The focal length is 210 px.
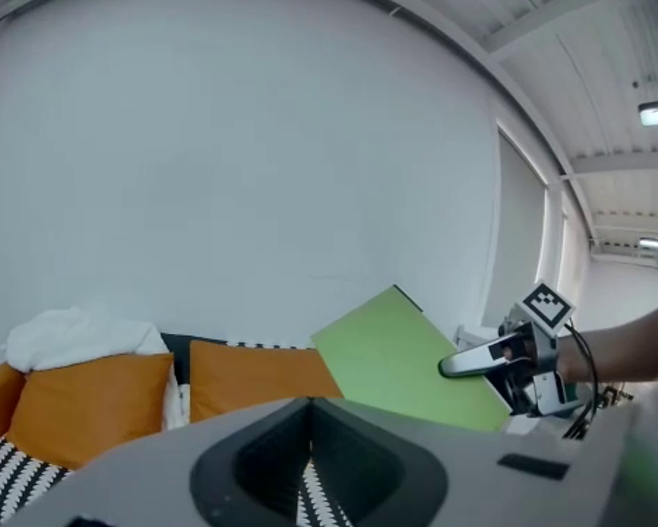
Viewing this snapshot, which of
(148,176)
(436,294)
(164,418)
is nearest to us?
(164,418)

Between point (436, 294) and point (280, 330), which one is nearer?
point (280, 330)

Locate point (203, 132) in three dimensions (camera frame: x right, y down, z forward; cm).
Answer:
(-44.2, -50.5, 65.3)

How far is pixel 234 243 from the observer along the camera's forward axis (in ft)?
2.303

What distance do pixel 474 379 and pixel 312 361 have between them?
0.535m

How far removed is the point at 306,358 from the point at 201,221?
0.599m

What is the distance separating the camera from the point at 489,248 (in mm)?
1222

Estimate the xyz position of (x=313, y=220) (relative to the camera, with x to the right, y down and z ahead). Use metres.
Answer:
(-0.057, -0.166, 0.806)

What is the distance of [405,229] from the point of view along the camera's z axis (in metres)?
0.963

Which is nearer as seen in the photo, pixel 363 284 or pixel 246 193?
pixel 246 193

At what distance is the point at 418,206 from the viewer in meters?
0.989

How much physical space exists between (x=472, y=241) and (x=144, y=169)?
5.272 ft

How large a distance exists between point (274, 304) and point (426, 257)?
752 millimetres

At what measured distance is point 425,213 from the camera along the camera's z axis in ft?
3.303

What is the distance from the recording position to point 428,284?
1.024 meters

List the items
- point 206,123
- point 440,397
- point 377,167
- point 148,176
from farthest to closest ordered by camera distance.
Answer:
point 377,167, point 206,123, point 148,176, point 440,397

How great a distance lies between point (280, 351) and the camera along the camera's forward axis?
635mm

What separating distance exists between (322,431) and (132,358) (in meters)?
0.689

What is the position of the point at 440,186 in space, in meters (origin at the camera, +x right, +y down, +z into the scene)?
(0.579, -0.407, 1.045)

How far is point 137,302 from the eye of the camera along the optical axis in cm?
56.7

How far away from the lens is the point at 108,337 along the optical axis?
41.4cm

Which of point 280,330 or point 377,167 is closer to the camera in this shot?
point 280,330

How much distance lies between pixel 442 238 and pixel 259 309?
0.948 meters
